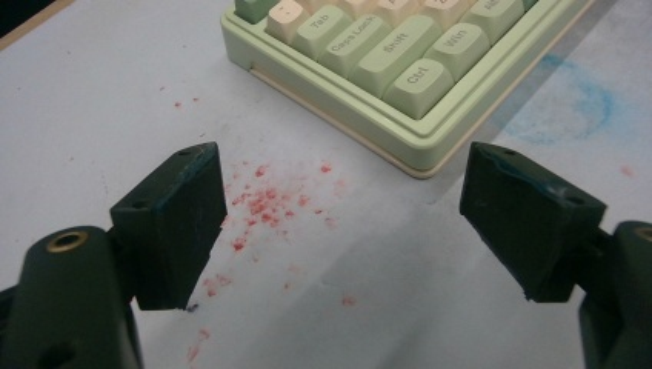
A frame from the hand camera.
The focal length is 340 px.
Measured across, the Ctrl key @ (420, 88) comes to 2 centimeters.
